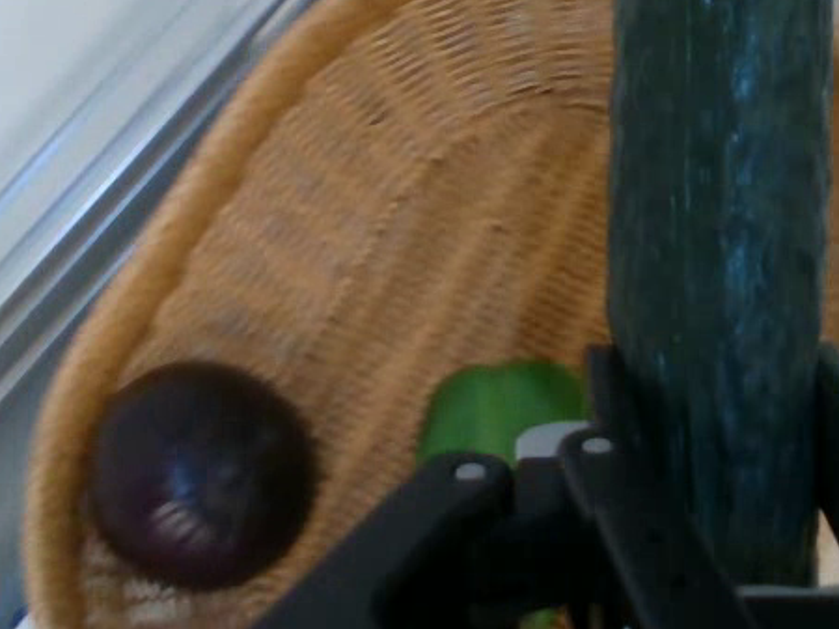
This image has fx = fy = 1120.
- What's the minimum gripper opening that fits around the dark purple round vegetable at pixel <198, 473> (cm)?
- Close to 7.7 cm.
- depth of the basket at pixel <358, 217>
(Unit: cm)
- I'd say 49.0 cm.
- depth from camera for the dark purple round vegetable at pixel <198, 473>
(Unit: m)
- Its depth is about 0.384 m.
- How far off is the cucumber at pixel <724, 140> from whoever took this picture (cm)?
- Around 15.7 cm.
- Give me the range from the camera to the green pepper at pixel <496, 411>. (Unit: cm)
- Its depth is about 38.2 cm.
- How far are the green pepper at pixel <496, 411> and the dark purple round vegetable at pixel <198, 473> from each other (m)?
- Just about 0.103 m.
